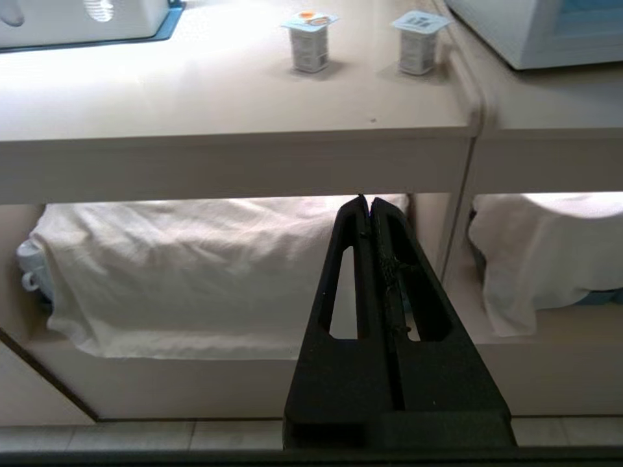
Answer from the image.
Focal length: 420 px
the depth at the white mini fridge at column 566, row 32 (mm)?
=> It's about 502 millimetres away.
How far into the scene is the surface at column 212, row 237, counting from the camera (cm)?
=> 82.1 centimetres.
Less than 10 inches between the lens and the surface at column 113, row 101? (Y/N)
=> N
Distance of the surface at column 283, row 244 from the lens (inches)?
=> It's 31.2 inches away.
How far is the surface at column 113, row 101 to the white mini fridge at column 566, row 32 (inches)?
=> Somewhere around 22.7 inches.
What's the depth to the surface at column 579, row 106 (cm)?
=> Estimated at 47.9 centimetres.
